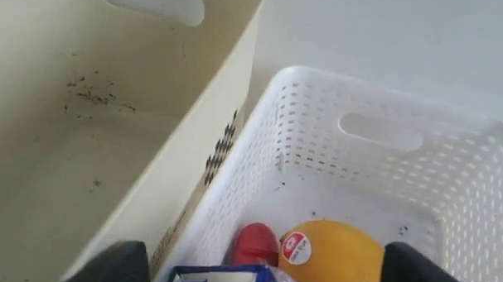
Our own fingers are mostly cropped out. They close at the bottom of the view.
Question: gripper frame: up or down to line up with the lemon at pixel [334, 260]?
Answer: down

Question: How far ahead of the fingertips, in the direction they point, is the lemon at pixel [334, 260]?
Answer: 7.2 centimeters

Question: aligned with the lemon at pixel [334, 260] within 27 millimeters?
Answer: no

